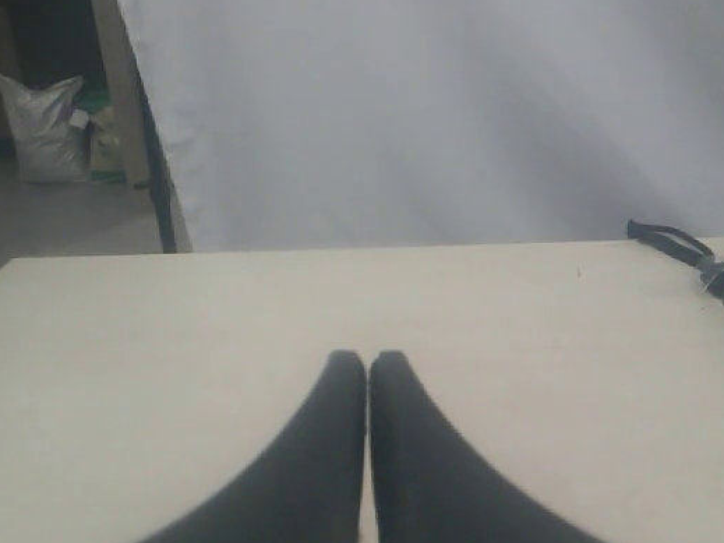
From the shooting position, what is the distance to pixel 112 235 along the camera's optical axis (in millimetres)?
2398

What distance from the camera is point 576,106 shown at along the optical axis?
3.009ft

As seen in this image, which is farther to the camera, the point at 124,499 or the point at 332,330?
the point at 332,330

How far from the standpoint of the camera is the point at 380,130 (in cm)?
94.0

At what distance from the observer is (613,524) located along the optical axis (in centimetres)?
37.6

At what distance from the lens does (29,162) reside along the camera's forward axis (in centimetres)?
286.1

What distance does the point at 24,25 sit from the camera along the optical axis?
2868 millimetres

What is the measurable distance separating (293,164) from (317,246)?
0.428 ft

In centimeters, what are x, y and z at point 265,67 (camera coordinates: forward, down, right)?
(90.3, -27.1, -12.8)

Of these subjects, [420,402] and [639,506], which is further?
[639,506]

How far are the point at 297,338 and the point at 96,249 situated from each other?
6.275 feet

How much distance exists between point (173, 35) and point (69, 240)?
5.497ft

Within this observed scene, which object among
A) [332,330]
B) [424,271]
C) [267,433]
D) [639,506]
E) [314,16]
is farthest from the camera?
[314,16]

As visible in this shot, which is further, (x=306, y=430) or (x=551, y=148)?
(x=551, y=148)

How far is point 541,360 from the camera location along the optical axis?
1.704 ft

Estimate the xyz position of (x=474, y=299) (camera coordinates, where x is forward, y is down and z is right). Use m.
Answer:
(0.612, 0.025, 0.101)

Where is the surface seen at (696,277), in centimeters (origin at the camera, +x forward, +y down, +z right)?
(63.6, 0.5, 30.9)

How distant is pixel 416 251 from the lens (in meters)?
0.713

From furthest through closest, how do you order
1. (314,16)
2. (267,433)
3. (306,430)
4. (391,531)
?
(314,16)
(267,433)
(306,430)
(391,531)

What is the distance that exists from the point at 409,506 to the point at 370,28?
2.891 feet

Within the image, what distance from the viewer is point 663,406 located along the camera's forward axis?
46.3cm

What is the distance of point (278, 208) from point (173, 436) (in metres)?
0.571

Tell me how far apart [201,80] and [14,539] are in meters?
0.659
